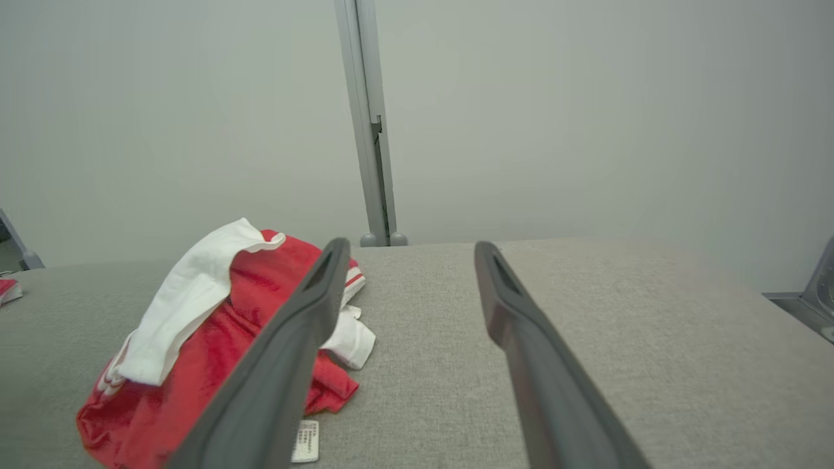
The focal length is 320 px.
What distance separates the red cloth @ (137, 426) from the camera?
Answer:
17.8 centimetres
